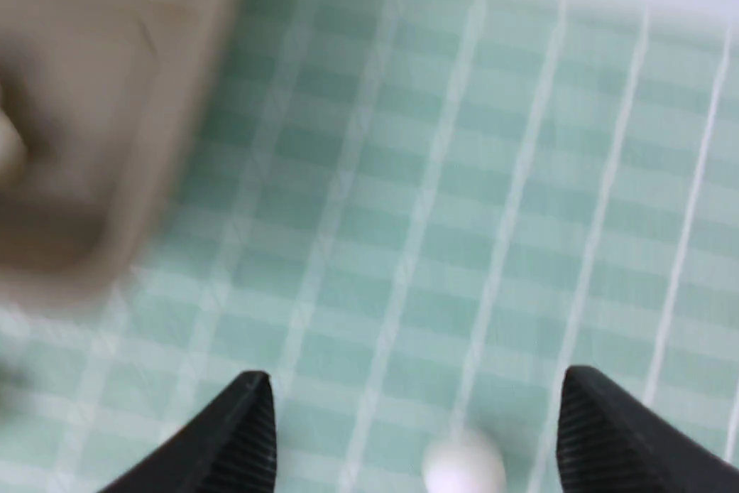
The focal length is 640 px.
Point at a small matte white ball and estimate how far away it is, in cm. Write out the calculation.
Location: (463, 465)
Edge pixels: (423, 458), (503, 458)
Size in pixels = 503 - 423 = 80 px
True size ≈ 4.3 cm
Depth = focal length × true size / size in pixels = 640 × 4.3 / 80 = 34.4 cm
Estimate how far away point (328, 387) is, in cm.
35.0
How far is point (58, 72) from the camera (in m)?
0.373
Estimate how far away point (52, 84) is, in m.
0.372
